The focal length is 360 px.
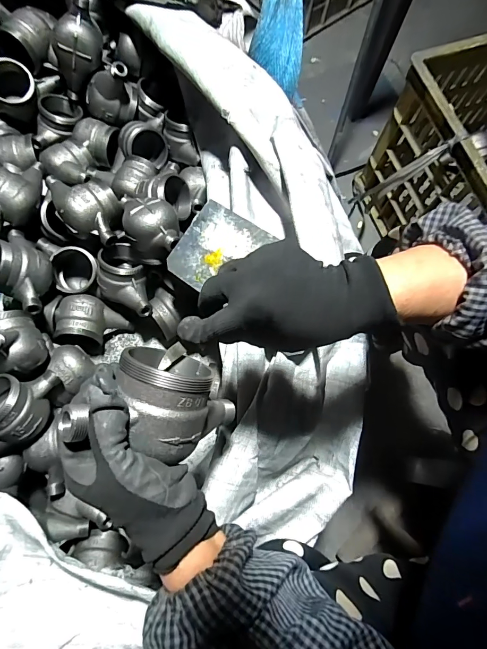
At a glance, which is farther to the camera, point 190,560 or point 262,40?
point 262,40

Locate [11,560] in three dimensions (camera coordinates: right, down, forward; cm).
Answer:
(-25.5, 26.0, 38.7)

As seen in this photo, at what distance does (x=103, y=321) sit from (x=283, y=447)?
0.370 meters

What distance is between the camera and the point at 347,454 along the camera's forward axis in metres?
0.471

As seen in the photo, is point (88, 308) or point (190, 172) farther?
point (190, 172)

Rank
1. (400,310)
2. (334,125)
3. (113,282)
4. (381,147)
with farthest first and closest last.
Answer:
(334,125) → (381,147) → (113,282) → (400,310)

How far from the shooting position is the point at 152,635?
0.743 feet

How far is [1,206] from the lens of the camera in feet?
1.873

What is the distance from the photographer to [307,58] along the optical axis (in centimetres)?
103.1

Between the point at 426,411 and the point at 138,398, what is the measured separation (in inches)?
27.15

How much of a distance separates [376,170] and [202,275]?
1.809 feet

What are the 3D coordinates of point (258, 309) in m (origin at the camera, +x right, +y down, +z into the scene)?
(0.011, -0.010, 0.255)

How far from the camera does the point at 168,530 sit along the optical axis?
239 millimetres

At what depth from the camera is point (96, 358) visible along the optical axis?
0.643 meters

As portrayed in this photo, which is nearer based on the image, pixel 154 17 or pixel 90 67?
pixel 154 17

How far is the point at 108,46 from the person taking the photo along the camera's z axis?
30.06 inches

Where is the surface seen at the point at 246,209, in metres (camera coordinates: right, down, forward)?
(0.005, -0.168, 0.532)

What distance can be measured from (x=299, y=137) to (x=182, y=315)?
32.6 centimetres

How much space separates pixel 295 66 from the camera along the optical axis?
2.017 feet

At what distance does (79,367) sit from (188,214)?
323 mm

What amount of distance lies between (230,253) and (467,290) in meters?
0.301

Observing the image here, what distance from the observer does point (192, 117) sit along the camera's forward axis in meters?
0.691

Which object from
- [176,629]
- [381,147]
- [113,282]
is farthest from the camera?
[381,147]
